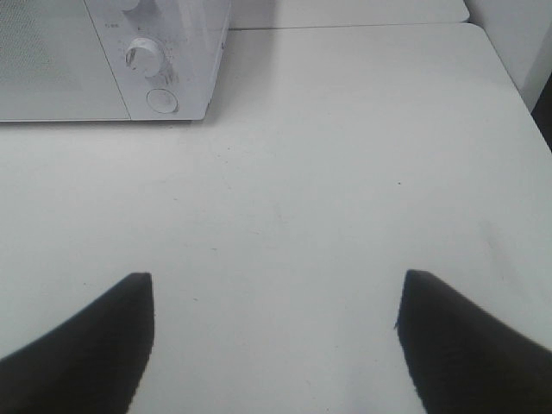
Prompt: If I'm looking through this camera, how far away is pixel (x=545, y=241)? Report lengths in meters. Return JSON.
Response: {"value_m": 0.414}

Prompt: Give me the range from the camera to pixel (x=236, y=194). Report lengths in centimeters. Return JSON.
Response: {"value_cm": 47.1}

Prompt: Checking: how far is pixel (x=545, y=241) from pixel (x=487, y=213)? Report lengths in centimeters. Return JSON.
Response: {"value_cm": 5.5}

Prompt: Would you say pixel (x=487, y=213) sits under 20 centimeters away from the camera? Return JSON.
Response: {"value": false}

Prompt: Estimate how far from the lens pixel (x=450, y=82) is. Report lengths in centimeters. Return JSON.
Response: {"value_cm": 58.5}

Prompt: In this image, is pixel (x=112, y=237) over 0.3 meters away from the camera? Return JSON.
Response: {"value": true}

